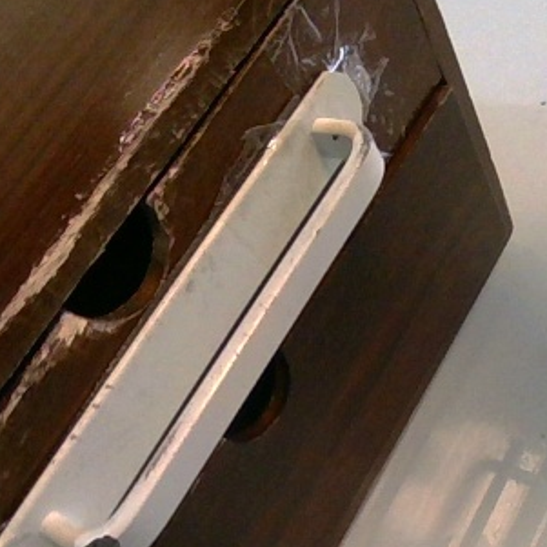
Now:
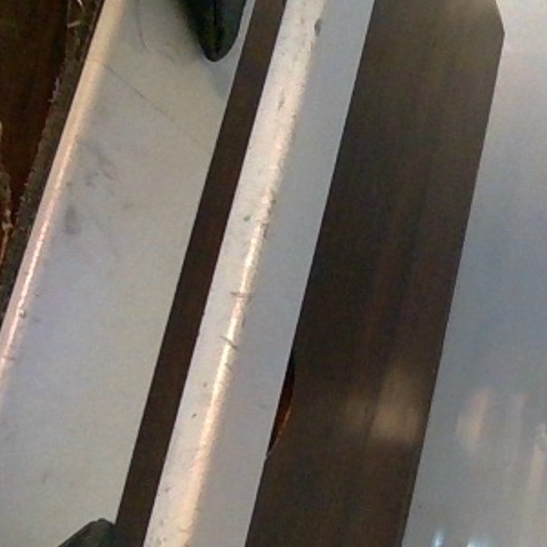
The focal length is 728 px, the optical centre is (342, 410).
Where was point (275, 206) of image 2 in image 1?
[274, 303]
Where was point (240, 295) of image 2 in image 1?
[247, 335]
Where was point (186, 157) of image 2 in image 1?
[252, 270]
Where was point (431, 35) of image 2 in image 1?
[441, 225]
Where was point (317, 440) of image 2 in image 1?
[288, 443]
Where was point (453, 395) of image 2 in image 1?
[402, 458]
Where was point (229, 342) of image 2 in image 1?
[237, 354]
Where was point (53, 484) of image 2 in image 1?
[145, 396]
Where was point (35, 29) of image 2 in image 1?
[201, 204]
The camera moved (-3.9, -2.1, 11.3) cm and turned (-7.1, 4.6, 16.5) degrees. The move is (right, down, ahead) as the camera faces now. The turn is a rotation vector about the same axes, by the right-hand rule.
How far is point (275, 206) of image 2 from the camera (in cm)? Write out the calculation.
In image 1: (274, 303)
Lens distortion: small
Without the rotation = (274, 303) rotated by (7.1, -4.6, -16.5) degrees = (171, 241)
Shift in x = 171 - 275 = -104 px
Pixels from centre = 171 - 342 = -171 px
Depth = (focal length * move right - pixels from centre * move ahead) / shift = (728 * (-3.9) - (-171) * 11.3) / (-104) = (-2839.2 - (-1932.3)) / (-104) = -906.9 / (-104) = 8.7 cm
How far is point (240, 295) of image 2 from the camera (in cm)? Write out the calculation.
In image 1: (247, 335)
Lens distortion: small
Without the rotation = (247, 335) rotated by (7.1, -4.6, -16.5) degrees = (154, 282)
Shift in x = 154 - 240 = -86 px
Pixels from centre = 154 - 342 = -188 px
Depth = (focal length * move right - pixels from centre * move ahead) / shift = (728 * (-3.9) - (-188) * 11.3) / (-86) = (-2839.2 - (-2124.4)) / (-86) = -714.8 / (-86) = 8.3 cm
